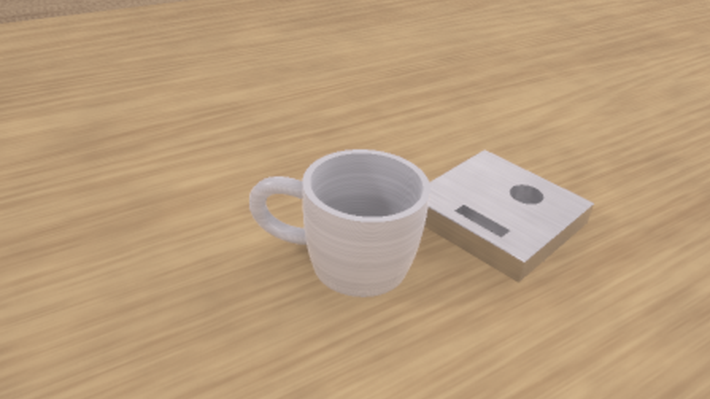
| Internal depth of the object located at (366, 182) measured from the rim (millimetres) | 52 |
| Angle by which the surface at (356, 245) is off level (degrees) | 88 |
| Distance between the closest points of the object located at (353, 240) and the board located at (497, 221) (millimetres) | 26 |
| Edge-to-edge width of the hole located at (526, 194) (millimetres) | 23 |
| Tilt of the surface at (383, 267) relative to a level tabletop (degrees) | 83 |
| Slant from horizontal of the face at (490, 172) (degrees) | 0 |
